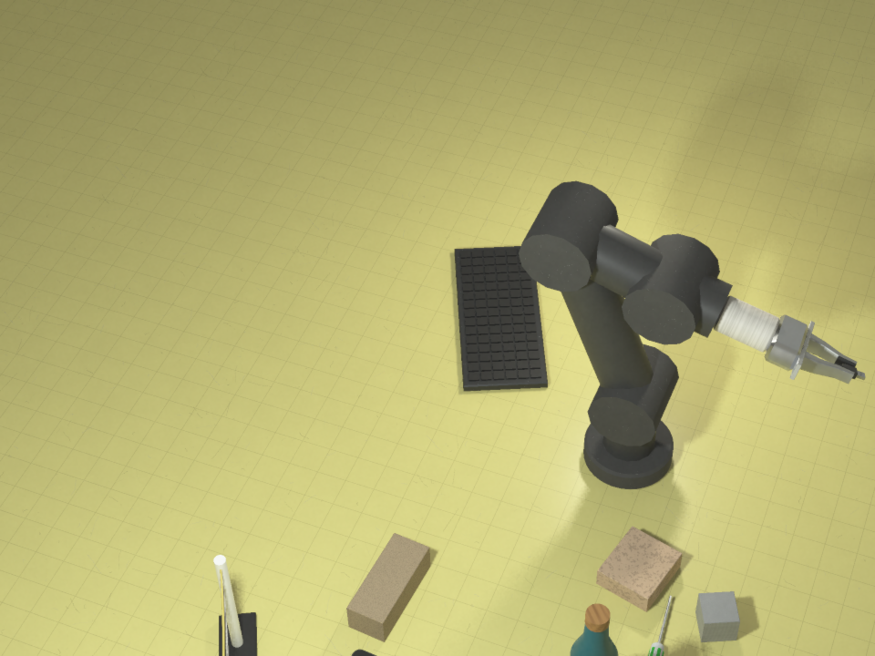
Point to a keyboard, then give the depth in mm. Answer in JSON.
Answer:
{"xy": [499, 321], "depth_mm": 2591}

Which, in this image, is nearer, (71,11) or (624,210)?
(624,210)

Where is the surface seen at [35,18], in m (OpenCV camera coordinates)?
(-0.783, -0.602, 3.183)

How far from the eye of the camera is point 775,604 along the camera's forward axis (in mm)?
2245

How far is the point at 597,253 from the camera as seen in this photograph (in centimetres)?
211.2

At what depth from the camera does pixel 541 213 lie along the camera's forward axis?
2.135 meters

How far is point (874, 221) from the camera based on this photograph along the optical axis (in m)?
2.746

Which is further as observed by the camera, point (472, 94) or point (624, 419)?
point (472, 94)

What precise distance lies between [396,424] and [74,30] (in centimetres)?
117.7

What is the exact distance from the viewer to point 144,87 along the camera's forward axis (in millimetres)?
3034

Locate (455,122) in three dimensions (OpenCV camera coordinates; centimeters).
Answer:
(3.2, -37.0, 294.4)

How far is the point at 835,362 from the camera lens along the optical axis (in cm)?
212.6

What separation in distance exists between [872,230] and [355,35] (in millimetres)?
1042

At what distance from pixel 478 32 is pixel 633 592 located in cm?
129.9

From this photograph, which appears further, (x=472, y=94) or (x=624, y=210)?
(x=472, y=94)

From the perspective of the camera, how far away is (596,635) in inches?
77.99

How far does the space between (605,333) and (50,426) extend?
2.873ft

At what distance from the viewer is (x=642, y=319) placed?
6.992ft
